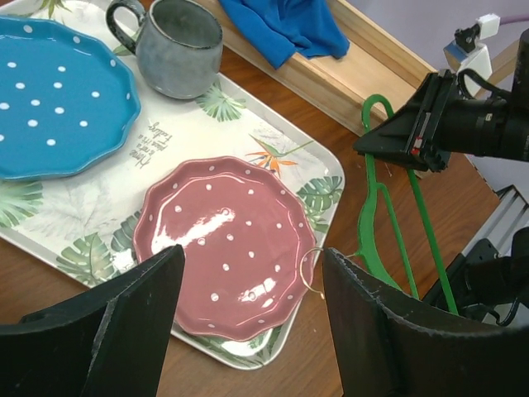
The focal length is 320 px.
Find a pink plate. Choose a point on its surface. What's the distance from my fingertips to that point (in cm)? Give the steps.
Where the fingertips would meet: at (251, 254), depth ≈ 14.8 cm
Pink plate: at (224, 243), depth ≈ 34.7 cm
Forward = object depth - fingertip depth = 34.7 - 14.8 = 19.9 cm
Right of the fingertips ≈ -4.1 cm
Down from the fingertips ≈ 2.1 cm
Total distance = √(forward² + right² + down²) = √(19.9² + (-4.1)² + 2.1²) = 20.4 cm
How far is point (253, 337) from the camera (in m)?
0.311
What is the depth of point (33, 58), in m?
0.342
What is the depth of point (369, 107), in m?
0.455
